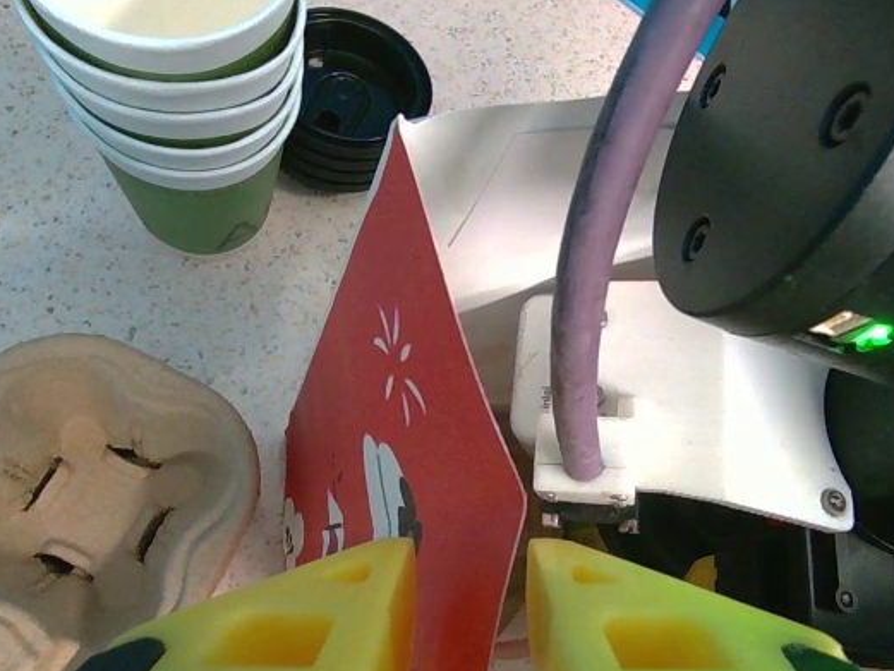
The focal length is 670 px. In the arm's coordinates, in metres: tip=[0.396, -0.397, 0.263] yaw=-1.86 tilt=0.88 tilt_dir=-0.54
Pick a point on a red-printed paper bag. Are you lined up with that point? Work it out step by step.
Red-printed paper bag: pixel (410, 431)
Going straight down, the gripper lands at: (470, 572)
Offset right in the image ~ -0.005 m
Offset up in the image ~ 0.024 m
Image right, in the arm's axes = (cos(yaw), sin(yaw)) = (cos(-1.86), sin(-1.86)) = (-0.285, -0.958)
Image up, in the arm's axes = (-sin(yaw), cos(yaw)) = (0.958, -0.285)
Move = offset right * image right + offset up * image up = -0.005 * (-0.285, -0.958) + 0.024 * (0.958, -0.285) = (0.024, -0.002) m
Target = tip + move = (0.396, -0.397) + (0.024, -0.002) = (0.420, -0.399) m
Length of the move = sqrt(0.024**2 + (-0.002)**2) = 0.024 m
Lined up (within 0.02 m)? 0.024 >= 0.02, so no
